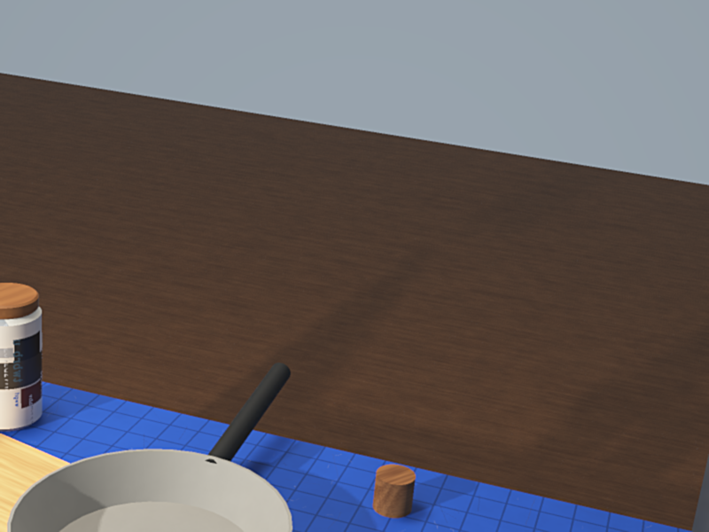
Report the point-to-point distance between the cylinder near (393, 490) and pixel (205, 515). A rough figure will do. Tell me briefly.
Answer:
Looks like 18 centimetres.
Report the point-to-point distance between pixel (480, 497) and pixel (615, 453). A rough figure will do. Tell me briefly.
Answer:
Looks like 167 centimetres.
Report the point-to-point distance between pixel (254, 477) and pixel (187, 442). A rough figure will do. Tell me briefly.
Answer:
Looks like 16 centimetres.
